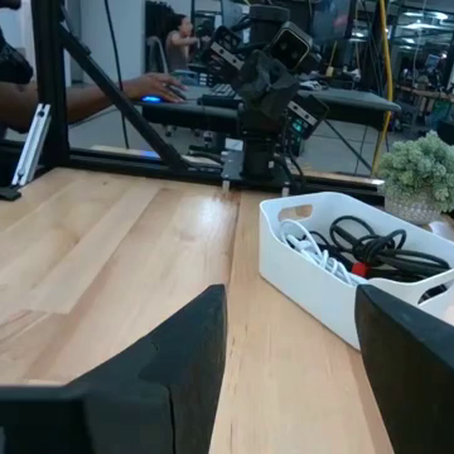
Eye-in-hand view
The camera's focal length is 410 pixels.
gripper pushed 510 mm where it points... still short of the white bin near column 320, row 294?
no
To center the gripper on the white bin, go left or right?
right
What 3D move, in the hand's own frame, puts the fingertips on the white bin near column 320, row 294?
right: 47 mm; down: 135 mm; forward: 239 mm
